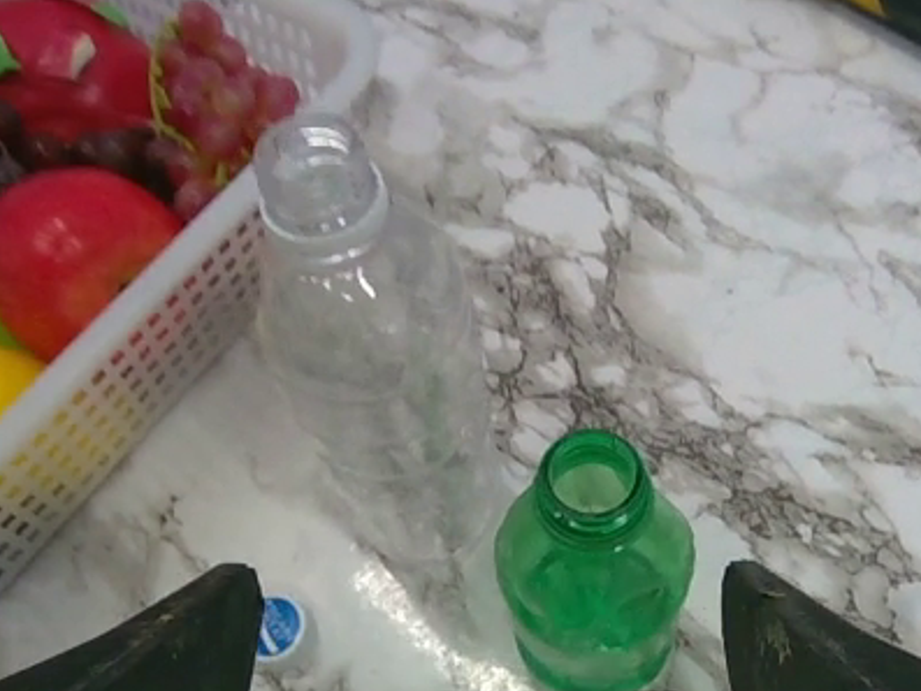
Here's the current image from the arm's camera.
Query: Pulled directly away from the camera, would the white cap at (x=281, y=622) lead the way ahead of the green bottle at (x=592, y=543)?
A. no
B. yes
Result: B
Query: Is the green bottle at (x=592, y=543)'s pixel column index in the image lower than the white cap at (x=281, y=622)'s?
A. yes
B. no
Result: B
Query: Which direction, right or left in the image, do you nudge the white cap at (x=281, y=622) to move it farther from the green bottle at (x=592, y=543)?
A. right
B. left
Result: B
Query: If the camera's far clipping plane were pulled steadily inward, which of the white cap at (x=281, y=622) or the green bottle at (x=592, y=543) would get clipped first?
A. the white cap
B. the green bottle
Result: A
